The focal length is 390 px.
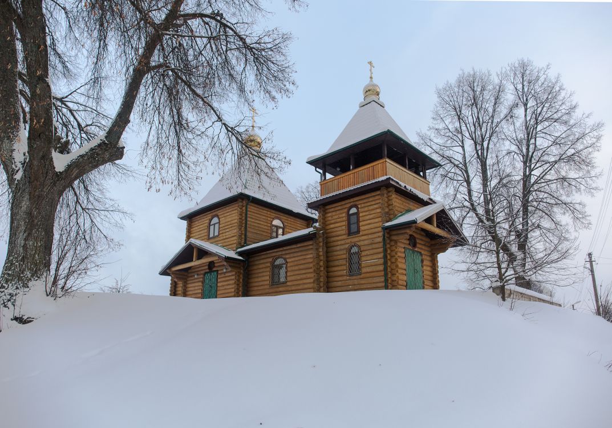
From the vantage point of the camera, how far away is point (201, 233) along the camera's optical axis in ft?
67.8

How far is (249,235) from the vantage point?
18750mm

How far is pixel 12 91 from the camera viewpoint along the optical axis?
690cm

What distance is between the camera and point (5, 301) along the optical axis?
6.18 metres

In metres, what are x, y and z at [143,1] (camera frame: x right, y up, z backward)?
(-3.15, 4.11, -7.56)

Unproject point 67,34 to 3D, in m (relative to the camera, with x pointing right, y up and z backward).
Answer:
(-5.55, 4.16, -9.05)

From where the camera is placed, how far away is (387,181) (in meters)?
13.9

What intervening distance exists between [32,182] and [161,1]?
14.5 ft

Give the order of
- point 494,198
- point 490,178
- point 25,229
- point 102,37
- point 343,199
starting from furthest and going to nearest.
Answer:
point 490,178 → point 343,199 → point 494,198 → point 102,37 → point 25,229

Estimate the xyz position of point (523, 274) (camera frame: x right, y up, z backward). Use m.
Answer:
(6.25, -1.73, -11.19)

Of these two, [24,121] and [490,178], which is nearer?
[24,121]

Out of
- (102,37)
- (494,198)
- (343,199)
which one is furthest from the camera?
(343,199)

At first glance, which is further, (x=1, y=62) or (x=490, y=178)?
(x=490, y=178)

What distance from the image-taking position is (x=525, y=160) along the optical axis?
19688 mm

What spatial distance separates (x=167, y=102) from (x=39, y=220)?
4379 millimetres

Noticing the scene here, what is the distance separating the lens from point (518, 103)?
2055 centimetres

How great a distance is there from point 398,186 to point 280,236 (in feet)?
23.0

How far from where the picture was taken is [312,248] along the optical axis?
620 inches

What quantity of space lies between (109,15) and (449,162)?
18.1 m

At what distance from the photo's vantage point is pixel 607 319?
1320 centimetres

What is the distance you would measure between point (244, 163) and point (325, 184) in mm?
6110

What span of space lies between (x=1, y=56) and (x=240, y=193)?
1185cm

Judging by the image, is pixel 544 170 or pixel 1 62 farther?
pixel 544 170
